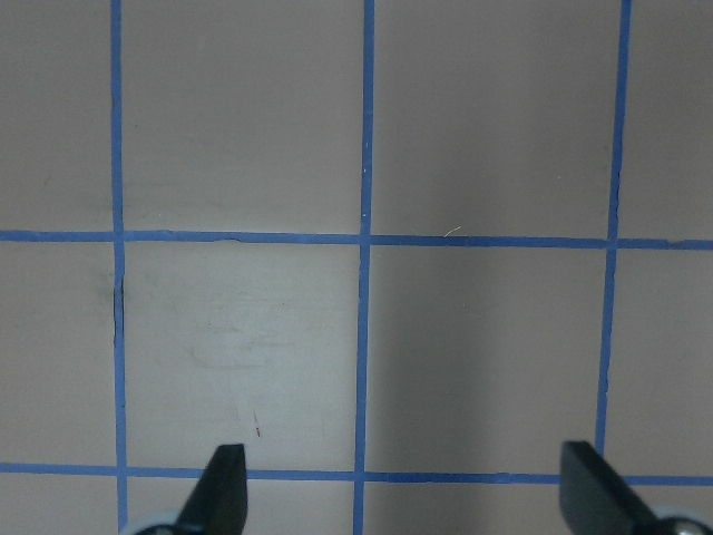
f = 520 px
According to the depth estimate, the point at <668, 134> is forty-nine centimetres from the camera.
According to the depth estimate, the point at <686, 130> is forty-nine centimetres from the camera.
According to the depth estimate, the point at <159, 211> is fifty centimetres from the camera.
